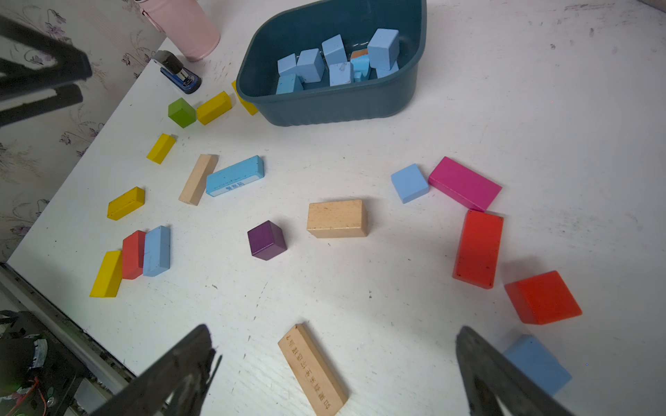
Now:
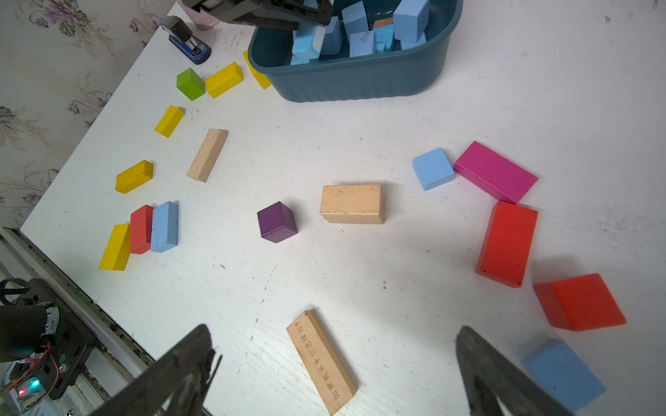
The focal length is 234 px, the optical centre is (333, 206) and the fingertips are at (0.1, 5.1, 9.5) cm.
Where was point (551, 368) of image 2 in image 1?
[523, 362]
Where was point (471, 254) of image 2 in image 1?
[447, 260]
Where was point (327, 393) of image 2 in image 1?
[318, 404]
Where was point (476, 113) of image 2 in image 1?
[446, 131]
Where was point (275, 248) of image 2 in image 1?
[266, 265]
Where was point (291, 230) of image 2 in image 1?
[280, 247]
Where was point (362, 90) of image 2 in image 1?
[342, 114]
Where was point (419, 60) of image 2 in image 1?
[392, 87]
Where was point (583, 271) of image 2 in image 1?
[545, 269]
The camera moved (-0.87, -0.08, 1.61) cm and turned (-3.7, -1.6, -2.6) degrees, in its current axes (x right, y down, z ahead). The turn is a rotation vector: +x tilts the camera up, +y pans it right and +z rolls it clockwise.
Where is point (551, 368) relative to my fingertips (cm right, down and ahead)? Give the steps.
Match in image 1: (523, 362)
Lens distortion: small
Corrected for the turn = (523, 362) rotated by (3.7, 1.6, 2.6) degrees = (519, 352)
Parallax in x = 519 − 551 = -32 px
Pixels from centre = 519 − 333 = 186 px
Depth = (focal length × move right − pixels from centre × move ahead) / parallax = (234 × (-0.87) − 186 × 1.61) / (-32) = (-203.58 − 299.46) / (-32) = -503.04 / (-32) = 15.7 cm
Right of the camera ≈ 14.6 cm
Down from the camera ≈ 10.2 cm
From the fingertips = (right, down, depth) − fingertips = (14.6, 10.2, 15.7) − (0.1, 5.1, 9.5) = (14.5, 5.1, 6.2) cm
Would the fingertips close on that exact spot? no
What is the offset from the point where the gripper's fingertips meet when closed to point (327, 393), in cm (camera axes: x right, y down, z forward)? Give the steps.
Match in image 1: (318, 404)
Lens distortion: small
Corrected for the turn = (318, 404) rotated by (3.7, 1.6, 2.6) degrees = (317, 378)
Parallax in y = 378 − 393 = -15 px
Pixels from centre = 378 − 206 = 172 px
Depth = (focal length × move down − pixels from centre × move ahead) / parallax = (234 × (-0.08) − 172 × 1.61) / (-15) = (-18.72 − 276.92) / (-15) = -295.64 / (-15) = 19.7 cm
Right of the camera ≈ -0.6 cm
Down from the camera ≈ 14.7 cm
From the fingertips = (right, down, depth) − fingertips = (-0.6, 14.7, 19.7) − (0.1, 5.1, 9.5) = (-0.7, 9.6, 10.2) cm
Would the fingertips close on that exact spot? no
